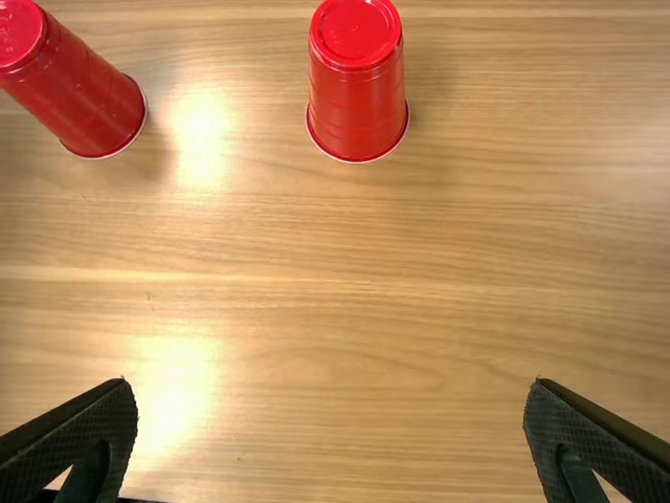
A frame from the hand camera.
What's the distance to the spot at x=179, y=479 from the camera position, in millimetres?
Roughly 332 mm.
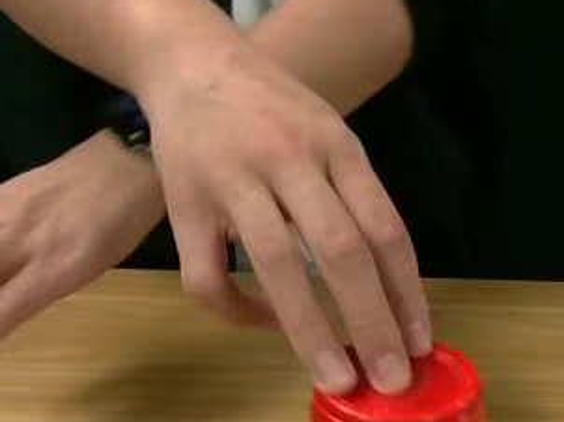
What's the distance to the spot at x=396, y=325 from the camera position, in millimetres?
Roughly 276 mm.
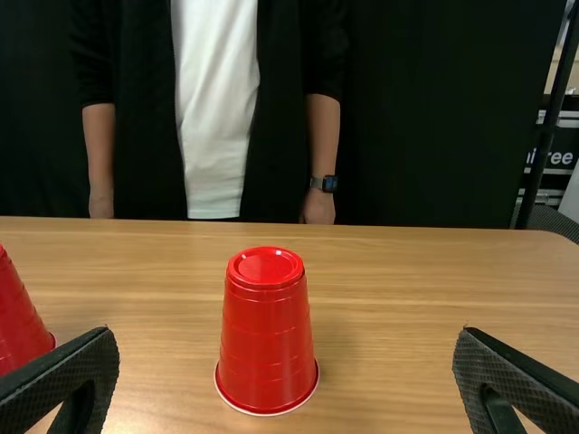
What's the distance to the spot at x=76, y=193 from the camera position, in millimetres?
Roughly 829 mm.
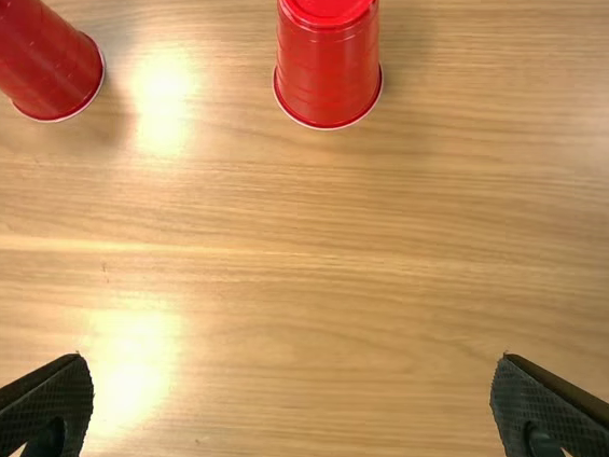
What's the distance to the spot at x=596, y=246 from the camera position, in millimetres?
Roughly 336 mm.
